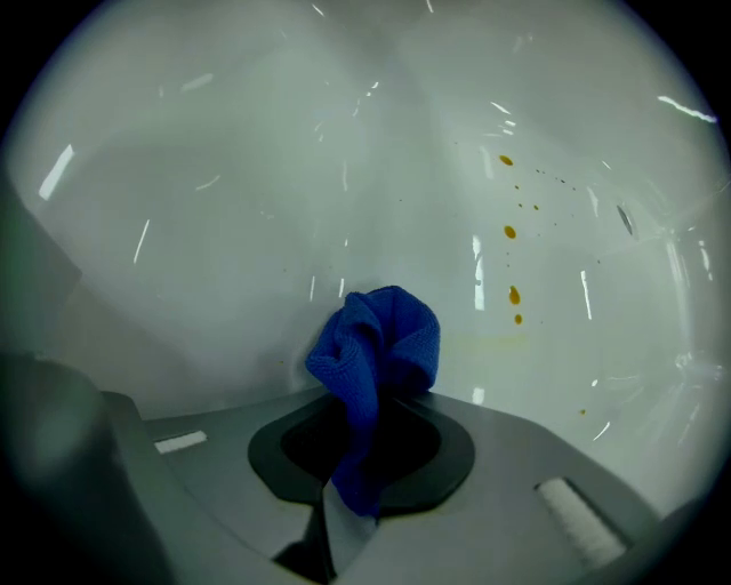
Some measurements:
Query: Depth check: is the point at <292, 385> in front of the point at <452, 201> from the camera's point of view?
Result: yes
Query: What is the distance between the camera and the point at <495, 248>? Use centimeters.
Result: approx. 13 cm
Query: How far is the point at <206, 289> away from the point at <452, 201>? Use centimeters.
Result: approx. 22 cm
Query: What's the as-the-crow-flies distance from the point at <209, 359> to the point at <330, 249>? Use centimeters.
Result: approx. 12 cm
